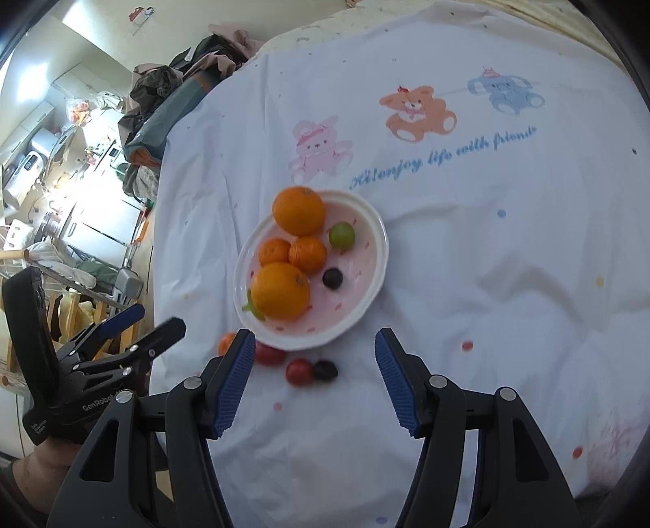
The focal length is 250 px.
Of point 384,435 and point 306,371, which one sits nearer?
point 384,435

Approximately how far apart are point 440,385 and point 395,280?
0.17 meters

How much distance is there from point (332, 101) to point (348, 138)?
0.415 ft

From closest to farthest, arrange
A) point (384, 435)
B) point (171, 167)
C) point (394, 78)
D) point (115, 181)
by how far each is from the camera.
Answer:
point (384, 435), point (394, 78), point (171, 167), point (115, 181)

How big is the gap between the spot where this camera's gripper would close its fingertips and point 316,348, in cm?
12.9

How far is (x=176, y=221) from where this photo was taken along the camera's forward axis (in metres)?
0.46

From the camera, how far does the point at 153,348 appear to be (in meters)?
0.14

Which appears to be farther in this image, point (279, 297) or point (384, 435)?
point (279, 297)

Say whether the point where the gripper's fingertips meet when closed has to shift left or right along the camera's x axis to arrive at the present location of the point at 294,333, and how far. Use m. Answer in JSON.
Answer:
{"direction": "left", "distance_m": 0.023}

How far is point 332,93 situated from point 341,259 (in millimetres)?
354

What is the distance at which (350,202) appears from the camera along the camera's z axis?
28.4cm

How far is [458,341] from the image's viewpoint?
0.607 feet

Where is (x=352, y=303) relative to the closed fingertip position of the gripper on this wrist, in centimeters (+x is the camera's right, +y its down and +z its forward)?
(3.6, -0.3, 12.0)

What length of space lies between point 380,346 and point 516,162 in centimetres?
26.9

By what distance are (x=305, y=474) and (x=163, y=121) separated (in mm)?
748

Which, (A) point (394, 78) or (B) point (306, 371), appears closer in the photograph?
(B) point (306, 371)

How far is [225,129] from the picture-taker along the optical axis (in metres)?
0.52

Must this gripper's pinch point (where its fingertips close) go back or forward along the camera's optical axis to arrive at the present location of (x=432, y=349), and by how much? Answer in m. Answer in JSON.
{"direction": "forward", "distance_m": 0.065}

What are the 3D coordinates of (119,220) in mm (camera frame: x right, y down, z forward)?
(-2038, -520, 1988)

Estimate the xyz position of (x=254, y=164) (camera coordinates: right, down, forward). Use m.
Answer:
(-0.111, -0.193, 0.420)

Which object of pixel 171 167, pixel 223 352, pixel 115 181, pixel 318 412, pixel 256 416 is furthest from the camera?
pixel 115 181

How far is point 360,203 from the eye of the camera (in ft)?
0.89

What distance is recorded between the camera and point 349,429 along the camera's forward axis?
0.19 m

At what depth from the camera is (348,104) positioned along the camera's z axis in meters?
0.37

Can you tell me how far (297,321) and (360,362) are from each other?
0.09 m

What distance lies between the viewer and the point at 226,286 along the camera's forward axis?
337 millimetres

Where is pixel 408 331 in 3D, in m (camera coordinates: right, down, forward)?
(0.084, 0.055, 0.211)
